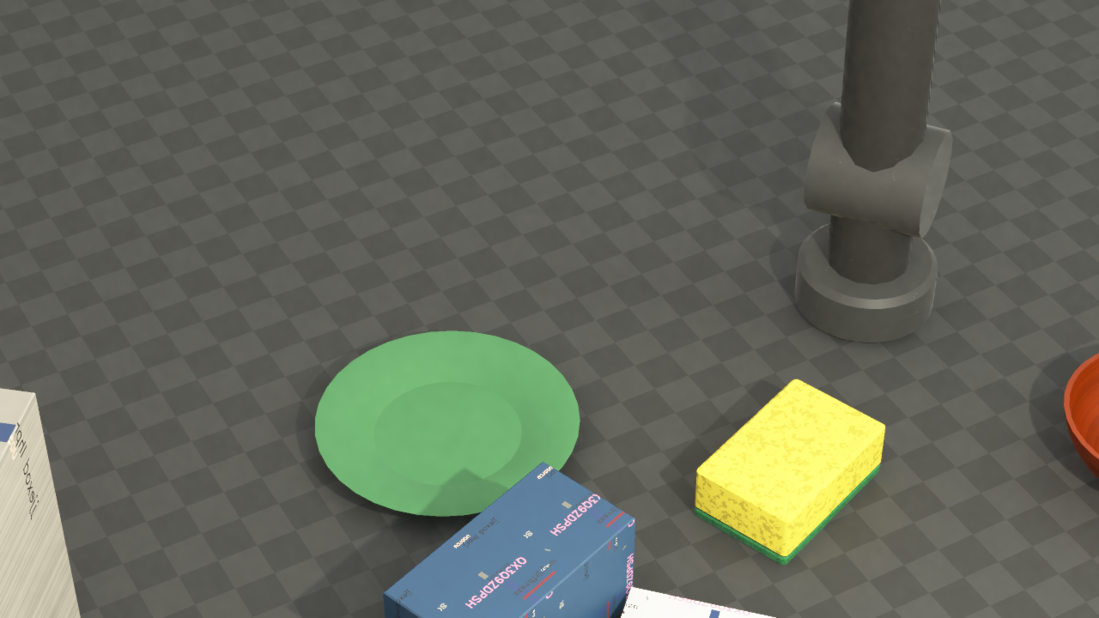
How far should the jaws open to grab the sponge at pixel (789, 470), in meters? Reply in plain English.
Close to 0.07 m.
How much does the sponge at pixel (789, 470) measure along its longest side, in meters? Reply in plain English.
Somewhere around 0.10 m.
The plate at pixel (445, 421): how wide, in meters? Reply in plain English.
About 0.15 m.
